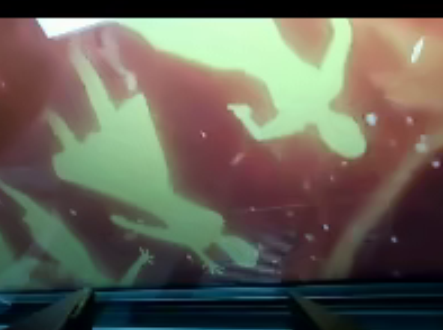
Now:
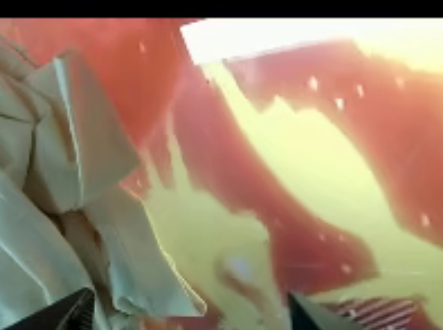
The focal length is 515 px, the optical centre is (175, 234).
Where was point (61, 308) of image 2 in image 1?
on the gripper
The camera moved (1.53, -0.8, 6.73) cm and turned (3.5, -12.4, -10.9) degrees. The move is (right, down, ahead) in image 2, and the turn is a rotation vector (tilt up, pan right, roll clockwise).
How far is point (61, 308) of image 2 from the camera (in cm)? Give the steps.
Match in image 1: it moves with the camera, so can't triangulate
Estimated depth ≈ 14.6 cm
